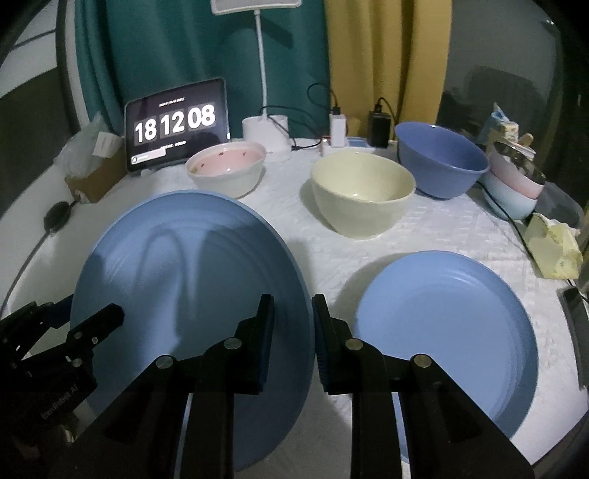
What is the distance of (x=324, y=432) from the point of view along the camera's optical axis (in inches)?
4.49

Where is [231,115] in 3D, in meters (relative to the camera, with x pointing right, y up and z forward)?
(-0.135, 0.278, 0.441)

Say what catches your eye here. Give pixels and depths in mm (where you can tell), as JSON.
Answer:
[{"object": "dark blue bowl", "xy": [441, 162]}, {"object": "tablet", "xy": [176, 125], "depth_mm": 389}, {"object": "cream bowl", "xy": [363, 192], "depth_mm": 292}]

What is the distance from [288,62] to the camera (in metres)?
0.375

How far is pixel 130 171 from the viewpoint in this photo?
39.2cm

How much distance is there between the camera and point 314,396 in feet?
0.446

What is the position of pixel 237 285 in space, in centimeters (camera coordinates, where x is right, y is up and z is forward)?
(-3.5, -2.9, 14.0)

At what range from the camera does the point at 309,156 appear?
417 mm

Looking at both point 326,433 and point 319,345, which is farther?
point 326,433

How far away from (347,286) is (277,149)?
1.050 ft

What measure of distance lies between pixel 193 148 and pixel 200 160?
0.122 m

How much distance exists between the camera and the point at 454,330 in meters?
0.151

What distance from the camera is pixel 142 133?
37.6cm

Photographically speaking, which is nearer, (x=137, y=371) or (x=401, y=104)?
(x=137, y=371)

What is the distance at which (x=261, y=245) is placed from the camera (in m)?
0.136

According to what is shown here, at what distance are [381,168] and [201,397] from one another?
29.3cm

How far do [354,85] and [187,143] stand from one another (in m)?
0.356

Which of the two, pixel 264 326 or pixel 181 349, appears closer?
pixel 264 326
